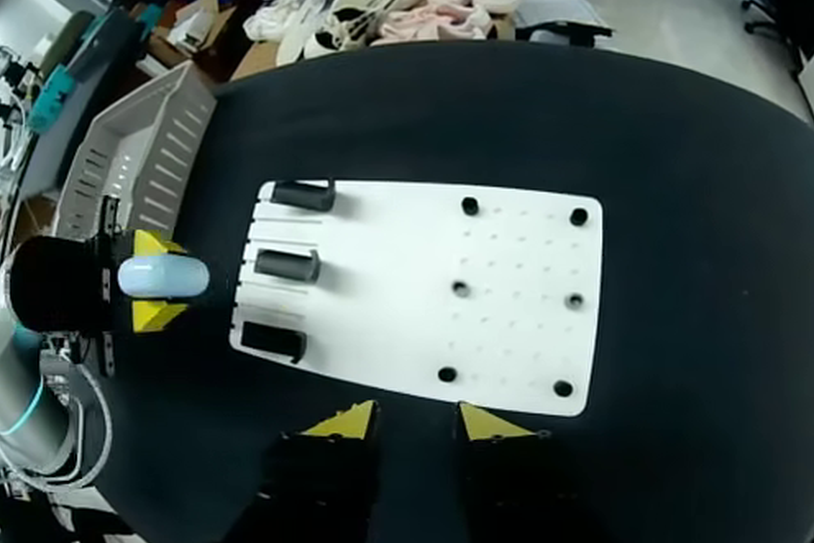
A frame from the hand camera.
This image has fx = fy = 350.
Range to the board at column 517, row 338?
9.0 inches
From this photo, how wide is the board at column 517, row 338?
6.3 inches
